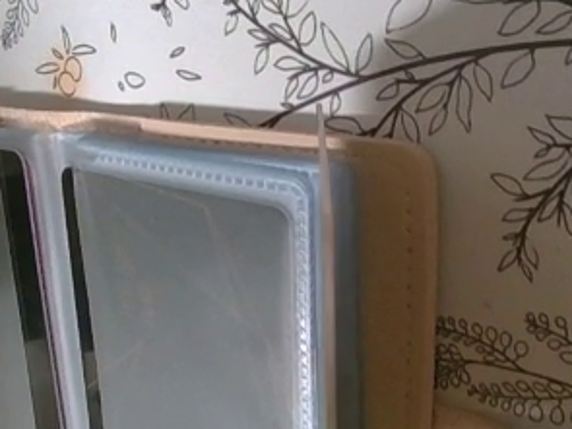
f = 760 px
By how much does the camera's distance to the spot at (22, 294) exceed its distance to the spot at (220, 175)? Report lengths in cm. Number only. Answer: 4.6
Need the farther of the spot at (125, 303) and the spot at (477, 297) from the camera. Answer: spot at (125, 303)
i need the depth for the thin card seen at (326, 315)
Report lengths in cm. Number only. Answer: 11.1
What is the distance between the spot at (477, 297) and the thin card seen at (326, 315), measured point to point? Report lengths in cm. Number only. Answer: 2.2
